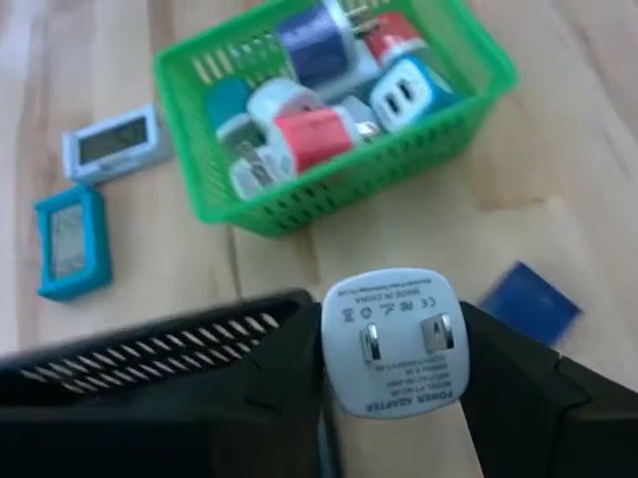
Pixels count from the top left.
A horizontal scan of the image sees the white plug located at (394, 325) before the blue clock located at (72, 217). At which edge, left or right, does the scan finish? Left.
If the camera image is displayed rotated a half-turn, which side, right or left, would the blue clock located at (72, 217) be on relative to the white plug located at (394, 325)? Right.
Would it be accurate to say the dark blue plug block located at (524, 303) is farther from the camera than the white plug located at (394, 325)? Yes.
